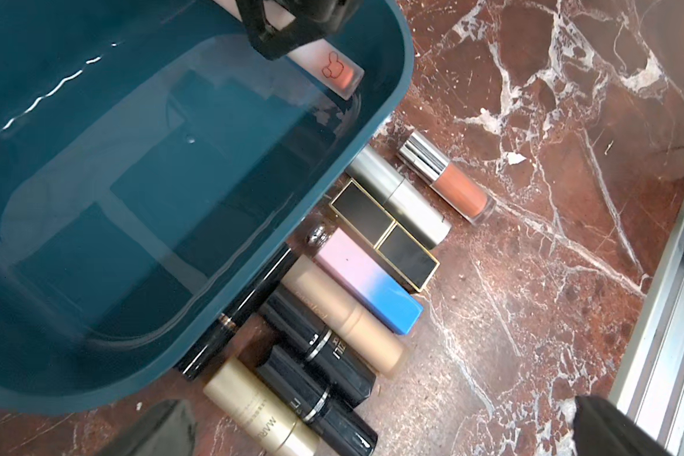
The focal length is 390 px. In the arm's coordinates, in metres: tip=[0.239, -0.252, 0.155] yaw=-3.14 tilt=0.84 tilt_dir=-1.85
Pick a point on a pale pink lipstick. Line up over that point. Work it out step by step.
Pale pink lipstick: at (335, 73)
Going straight down, the gripper lands at: (308, 374)
Gap right in the picture ≈ 0.005 m
Gap up in the picture ≈ 0.165 m
Picture right, in the arm's axes = (cos(yaw), sin(yaw)) = (cos(-3.14), sin(-3.14)) = (-1.000, -0.002)
Picture up, in the arm's axes = (-sin(yaw), cos(yaw)) = (0.002, -1.000)
Move = gap right × picture right + gap up × picture up = 0.005 × (-1.000, -0.002) + 0.165 × (0.002, -1.000) = (-0.005, -0.165) m
New position = tip + move = (0.239, -0.252) + (-0.005, -0.165) = (0.234, -0.417) m
Length of the move = √((-0.005)² + (-0.165)²) = 0.165 m
Lined up before moving (within 0.02 m)? 0.165 ≥ 0.02, so no
